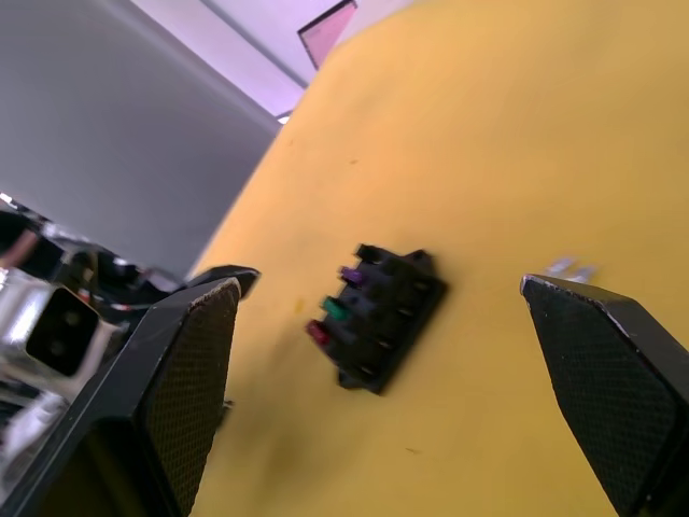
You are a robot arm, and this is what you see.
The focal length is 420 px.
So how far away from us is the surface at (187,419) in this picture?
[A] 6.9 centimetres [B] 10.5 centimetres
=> A
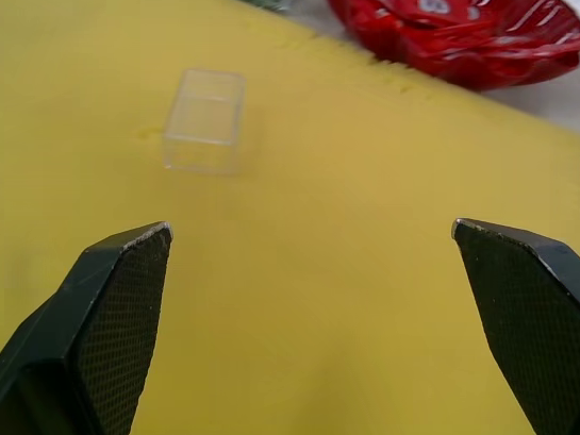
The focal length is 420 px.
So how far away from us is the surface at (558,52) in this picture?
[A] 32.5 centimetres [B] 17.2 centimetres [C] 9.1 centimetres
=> A
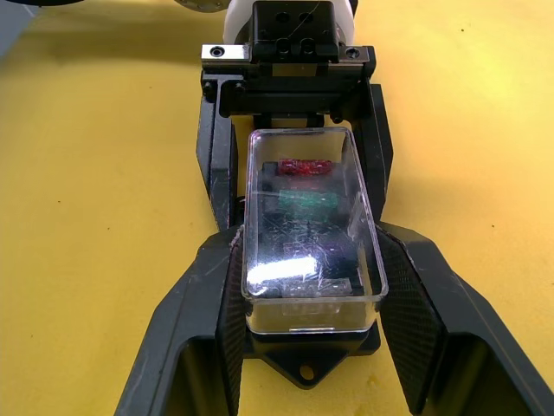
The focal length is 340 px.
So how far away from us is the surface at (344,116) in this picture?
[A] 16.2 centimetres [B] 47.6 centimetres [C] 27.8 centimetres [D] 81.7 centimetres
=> A
